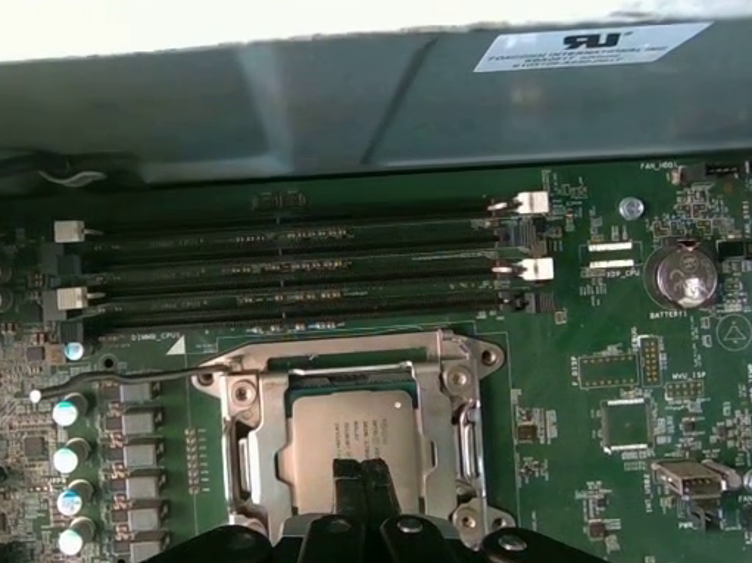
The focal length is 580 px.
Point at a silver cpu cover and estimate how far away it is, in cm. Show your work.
Pixel: (243, 434)
Endpoints: (223, 451), (482, 437)
Size in the image = √((482 - 223)² + (451 - 437)²) = 259 px
True size ≈ 8.3 cm
Depth = focal length × true size / size in the image = 580 × 8.3 / 259 = 18.6 cm
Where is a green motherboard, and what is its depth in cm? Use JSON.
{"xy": [612, 385], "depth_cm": 19.4}
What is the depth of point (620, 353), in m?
0.20
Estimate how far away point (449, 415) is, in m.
0.19
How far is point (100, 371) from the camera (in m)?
0.19
